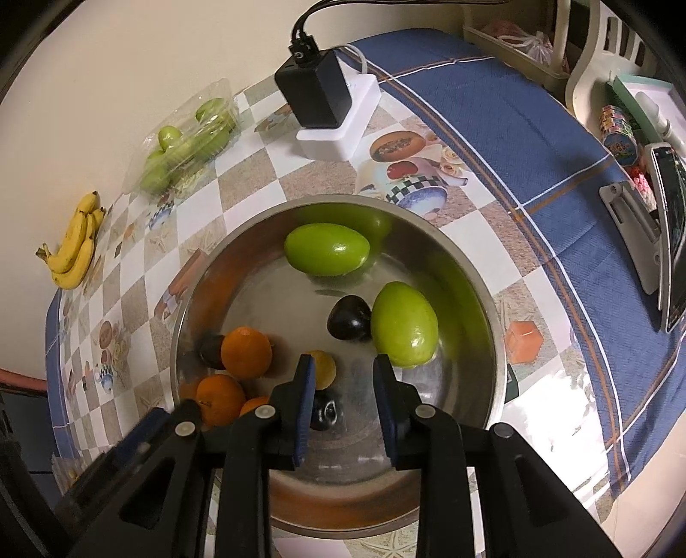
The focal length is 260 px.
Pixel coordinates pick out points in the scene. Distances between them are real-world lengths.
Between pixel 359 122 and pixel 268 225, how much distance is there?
0.432 ft

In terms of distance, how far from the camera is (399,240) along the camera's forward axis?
0.552ft

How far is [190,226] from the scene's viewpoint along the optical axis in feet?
0.82

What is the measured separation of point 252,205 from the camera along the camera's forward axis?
0.23 meters

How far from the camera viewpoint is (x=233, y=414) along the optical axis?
0.534 ft

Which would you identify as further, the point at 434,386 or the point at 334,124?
the point at 334,124

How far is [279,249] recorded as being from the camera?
202 mm

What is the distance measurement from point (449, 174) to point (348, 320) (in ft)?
0.48

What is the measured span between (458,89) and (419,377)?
30.5 centimetres

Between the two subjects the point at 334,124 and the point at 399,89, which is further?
the point at 399,89

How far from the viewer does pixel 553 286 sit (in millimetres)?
147

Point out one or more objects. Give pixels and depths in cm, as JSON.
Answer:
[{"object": "steel bowl", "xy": [457, 286], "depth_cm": 14.8}, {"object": "worktop", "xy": [240, 180], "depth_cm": 24.8}]

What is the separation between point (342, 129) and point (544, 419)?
275 mm

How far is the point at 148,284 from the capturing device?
9.88 inches

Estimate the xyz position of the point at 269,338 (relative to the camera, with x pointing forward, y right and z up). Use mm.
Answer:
(195, -55, -33)

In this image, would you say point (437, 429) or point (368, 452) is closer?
point (437, 429)

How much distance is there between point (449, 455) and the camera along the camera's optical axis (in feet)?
0.18

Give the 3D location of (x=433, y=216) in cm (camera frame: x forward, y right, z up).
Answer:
(18.4, 6.9, 6.0)
